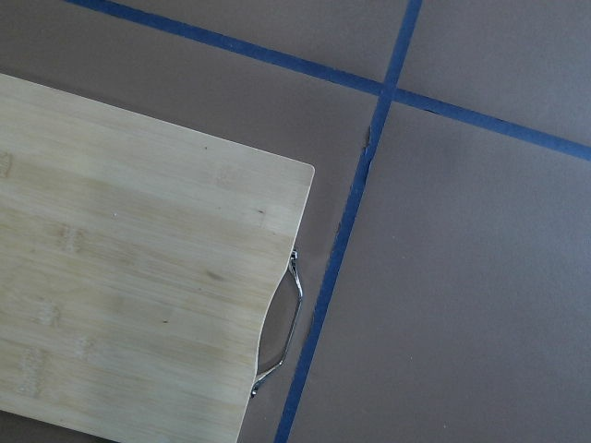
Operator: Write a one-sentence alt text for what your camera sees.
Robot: A light wooden board with a metal handle lies on a grey-brown surface marked with crossing blue lines.
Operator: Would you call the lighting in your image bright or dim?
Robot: Dim
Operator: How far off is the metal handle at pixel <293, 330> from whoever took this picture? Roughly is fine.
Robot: Estimated at 13 inches.
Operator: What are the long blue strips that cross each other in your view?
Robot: Blue tape
